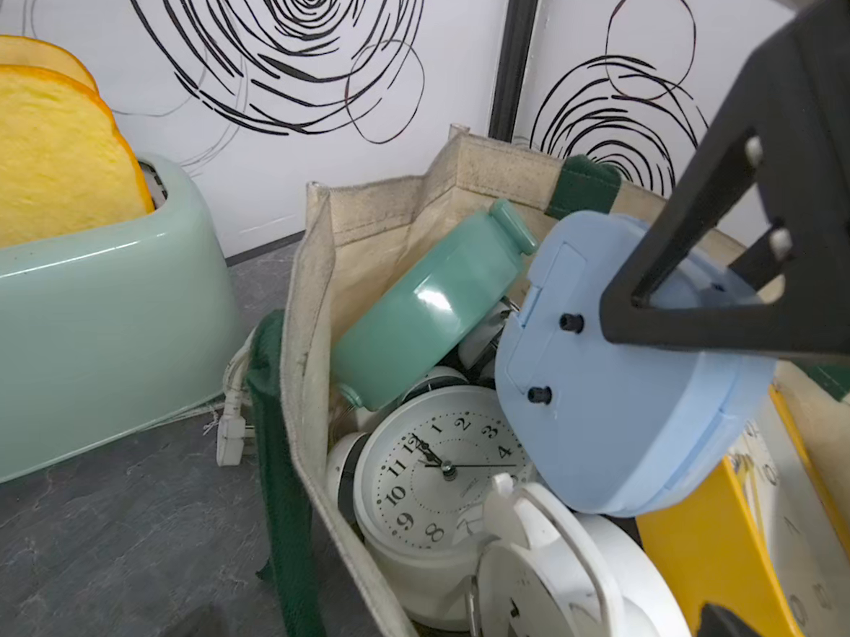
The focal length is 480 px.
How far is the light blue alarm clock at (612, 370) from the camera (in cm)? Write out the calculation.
Actual size: about 9.0 cm
Opposite edges: (531, 285), (709, 472)
Size in pixels = sqrt((709 - 531)^2 + (472 - 285)^2) = 258 px
Distance = focal length * actual size / size in pixels = 480 * 9.0 / 258 = 16.7 cm
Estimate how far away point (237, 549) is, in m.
0.342
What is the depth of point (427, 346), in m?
0.233
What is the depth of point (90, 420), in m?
0.345
